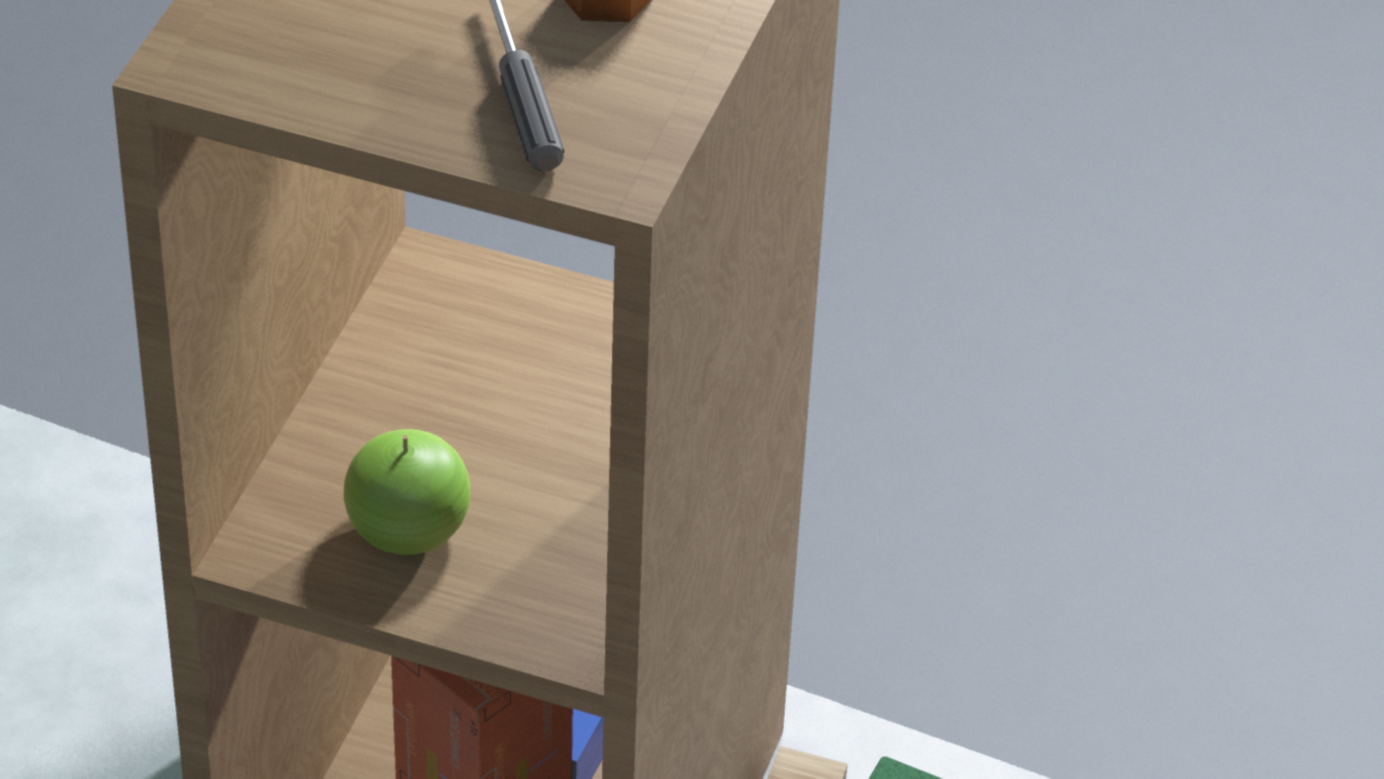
What distance separates pixel (218, 344) from the camera? 1.81 meters
Estimate depth: pixel (353, 163). 1.63 meters
How far do you reckon pixel (600, 747) is from the screwdriver located at (527, 101)? 0.65 meters
What is the range offset of pixel (833, 697) behind pixel (606, 424)? 1.41 meters
How far does the screwdriver located at (527, 101) lie from the point of view of this shot? 1.62 meters
Tell me how far it is between pixel (353, 163) and pixel (559, 338). 0.38 meters
how far between pixel (218, 344) and pixel (833, 697) 1.62 meters
Now determine: pixel (1015, 173) or pixel (559, 338), which is farther from the camera? pixel (1015, 173)
